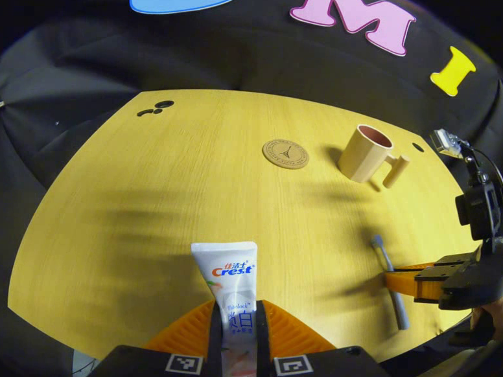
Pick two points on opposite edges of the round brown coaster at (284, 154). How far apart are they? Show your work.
Real span ≈ 9.4 cm
Opposite edges: (262, 147), (308, 160)
Apparent span = sqrt((308 - 262)^2 + (160 - 147)^2) = 48 px
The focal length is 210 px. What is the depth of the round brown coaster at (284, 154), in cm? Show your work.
Depth = focal length * real span / apparent span = 210 * 9.4 / 48 = 41.1 cm
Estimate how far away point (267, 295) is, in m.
0.232
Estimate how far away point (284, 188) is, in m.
0.335
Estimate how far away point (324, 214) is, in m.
0.310
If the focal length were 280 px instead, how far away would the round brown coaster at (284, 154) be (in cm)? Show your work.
Depth = focal length * real span / apparent span = 280 * 9.4 / 48 = 54.8 cm
